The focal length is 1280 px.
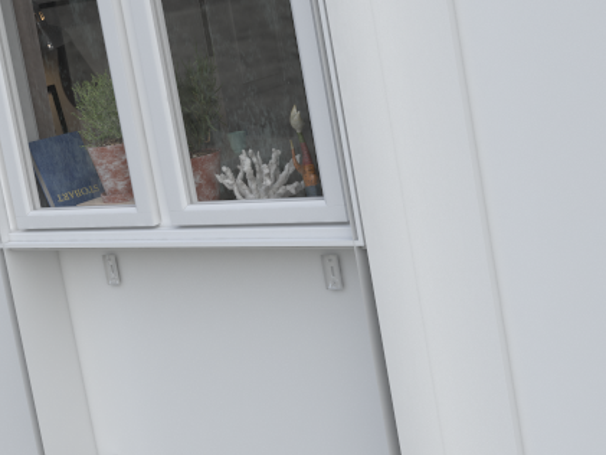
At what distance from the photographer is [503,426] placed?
2557 mm

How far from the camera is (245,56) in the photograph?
2.58 m

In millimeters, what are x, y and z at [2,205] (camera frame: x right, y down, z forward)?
(-742, -53, 3100)

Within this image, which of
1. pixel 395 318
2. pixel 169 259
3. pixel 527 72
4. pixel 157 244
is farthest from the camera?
pixel 169 259

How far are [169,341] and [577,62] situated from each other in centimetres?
125

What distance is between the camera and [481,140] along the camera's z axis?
8.05 ft

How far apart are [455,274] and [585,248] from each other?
0.85 ft

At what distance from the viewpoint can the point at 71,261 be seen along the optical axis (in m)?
3.22

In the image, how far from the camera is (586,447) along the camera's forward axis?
8.18 ft

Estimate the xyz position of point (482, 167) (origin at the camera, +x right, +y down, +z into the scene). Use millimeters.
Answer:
(335, -114, 2467)

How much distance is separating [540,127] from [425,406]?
61 centimetres

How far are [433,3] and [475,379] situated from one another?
733 mm

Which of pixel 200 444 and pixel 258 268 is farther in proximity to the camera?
pixel 200 444

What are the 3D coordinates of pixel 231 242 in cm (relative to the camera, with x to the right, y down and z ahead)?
(-15, 3, 266)

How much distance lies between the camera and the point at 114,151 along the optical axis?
9.42 ft

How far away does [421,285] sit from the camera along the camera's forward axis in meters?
2.59

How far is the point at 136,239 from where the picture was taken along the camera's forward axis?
112 inches

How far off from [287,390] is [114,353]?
54cm

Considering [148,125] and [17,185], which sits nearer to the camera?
[148,125]

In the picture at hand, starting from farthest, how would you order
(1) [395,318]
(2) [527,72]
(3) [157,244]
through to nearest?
(3) [157,244] → (1) [395,318] → (2) [527,72]

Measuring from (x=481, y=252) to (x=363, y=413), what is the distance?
507mm

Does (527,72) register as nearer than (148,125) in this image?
Yes

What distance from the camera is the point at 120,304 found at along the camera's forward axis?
3155mm
